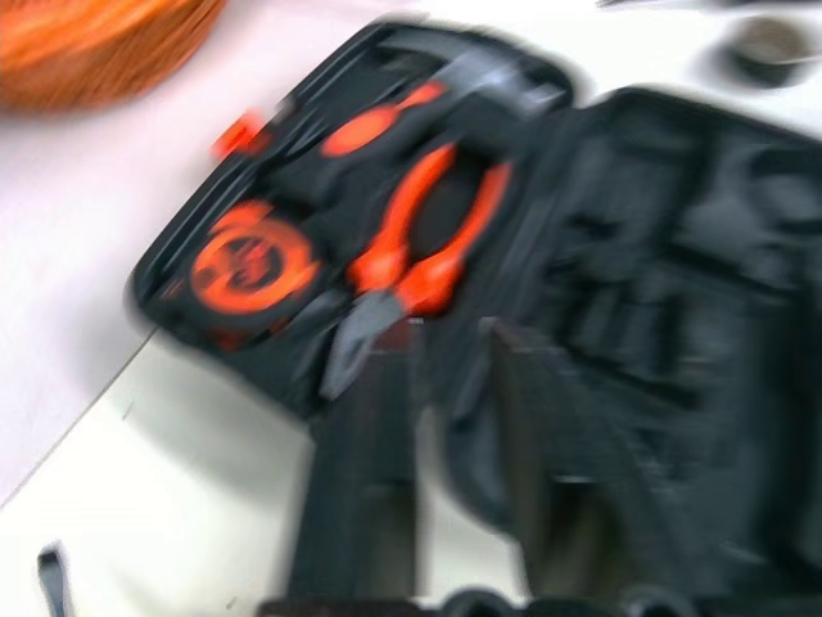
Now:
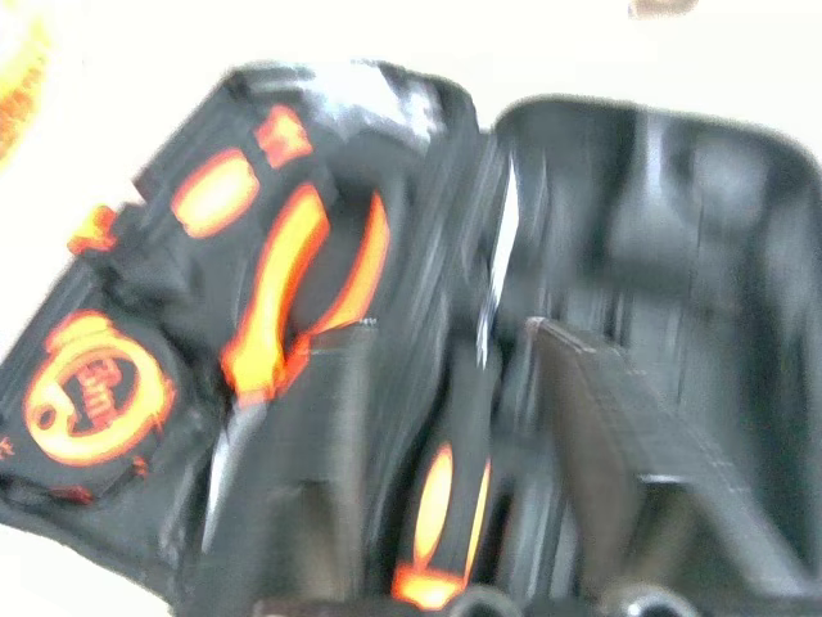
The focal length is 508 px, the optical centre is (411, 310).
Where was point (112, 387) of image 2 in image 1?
[261, 265]
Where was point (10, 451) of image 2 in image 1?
[181, 293]
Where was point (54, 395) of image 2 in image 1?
[213, 260]
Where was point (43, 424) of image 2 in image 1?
[205, 281]
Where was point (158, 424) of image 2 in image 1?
[295, 299]
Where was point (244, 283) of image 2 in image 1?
[375, 208]
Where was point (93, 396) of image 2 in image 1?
[246, 269]
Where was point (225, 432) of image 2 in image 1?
[345, 322]
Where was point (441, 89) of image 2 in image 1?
[564, 88]
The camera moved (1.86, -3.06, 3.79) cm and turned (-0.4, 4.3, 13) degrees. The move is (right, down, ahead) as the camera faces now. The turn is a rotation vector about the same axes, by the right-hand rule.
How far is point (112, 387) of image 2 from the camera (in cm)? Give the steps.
Match in image 1: (261, 265)
Lens distortion: small
Corrected for the turn = (261, 265) rotated by (0.4, -4.3, -13) degrees = (212, 300)
Disparity in x = 212 - 112 = 100 px
Pixels from centre = 212 - 411 = -199 px
Depth = (focal length · move right - pixels from centre · move ahead) / disparity = (508 · 1.86 - (-199) · 3.79) / 100 = (944.88 - (-754.21)) / 100 = 1699.09 / 100 = 17.0 cm
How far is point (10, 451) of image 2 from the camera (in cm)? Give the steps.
Match in image 1: (181, 293)
Lens distortion: small
Corrected for the turn = (181, 293) rotated by (0.4, -4.3, -13) degrees = (135, 347)
Disparity in x = 135 - 10 = 125 px
Pixels from centre = 135 - 411 = -276 px
Depth = (focal length · move right - pixels from centre · move ahead) / disparity = (508 · 1.86 - (-276) · 3.79) / 125 = (944.88 - (-1046.04)) / 125 = 1990.92 / 125 = 15.9 cm
